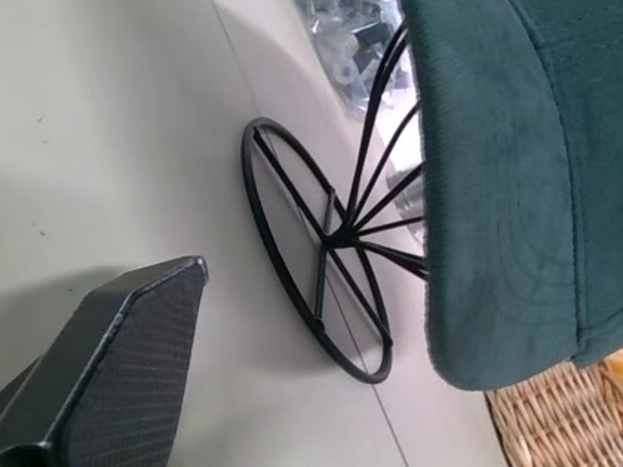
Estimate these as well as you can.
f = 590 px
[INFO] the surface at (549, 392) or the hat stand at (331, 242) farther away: the surface at (549, 392)
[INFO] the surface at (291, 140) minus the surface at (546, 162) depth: 125 mm
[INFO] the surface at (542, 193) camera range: 162 mm
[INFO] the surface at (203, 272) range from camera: 104 mm
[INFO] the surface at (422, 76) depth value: 120 mm
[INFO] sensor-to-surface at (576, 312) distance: 179 mm
